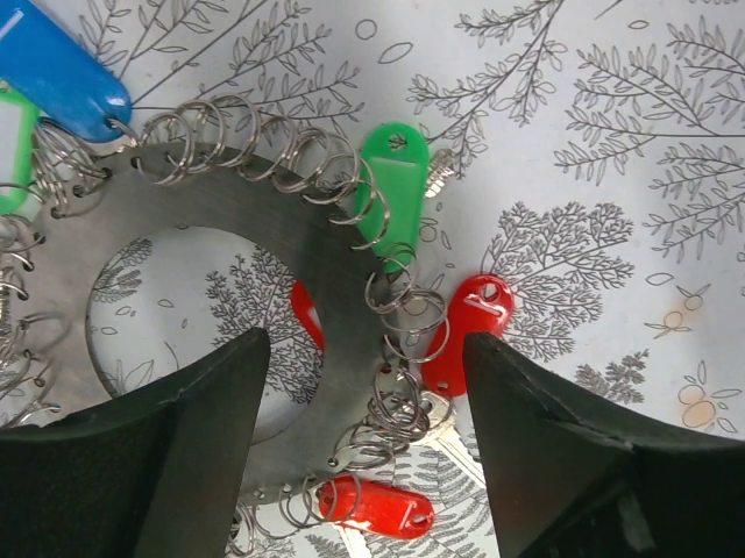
1. Is the green tag at pixel x=19, y=115 in the direction the gripper goes when it moves left in the camera image?
yes
2. To nest the silver key at pixel x=444, y=438 onto the green tag at pixel x=19, y=115, which horizontal direction must the silver key at pixel x=444, y=438 move as the camera sees it: right or left?
left
3. Which of the gripper's sides, right or left, faces the blue tag at pixel x=44, y=64 from the wrist camera's view?
left
4. Split the photo with one vertical cut so the silver key at pixel x=444, y=438 and the blue tag at pixel x=44, y=64 land in different parts: is the blue tag at pixel x=44, y=64 in the right or left part?
left
